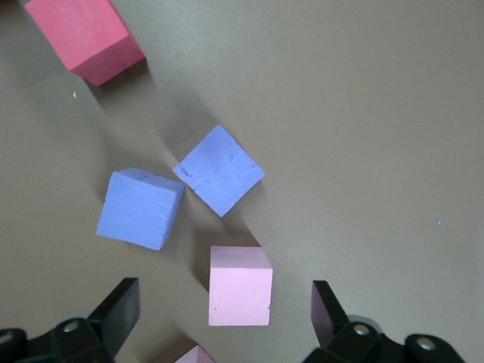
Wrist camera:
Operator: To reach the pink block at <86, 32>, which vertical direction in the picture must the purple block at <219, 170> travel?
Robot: Up
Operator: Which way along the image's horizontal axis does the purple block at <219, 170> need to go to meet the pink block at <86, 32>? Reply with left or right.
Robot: Left
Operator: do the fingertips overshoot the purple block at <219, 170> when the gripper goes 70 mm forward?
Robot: No
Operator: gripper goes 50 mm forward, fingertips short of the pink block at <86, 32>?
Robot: Yes
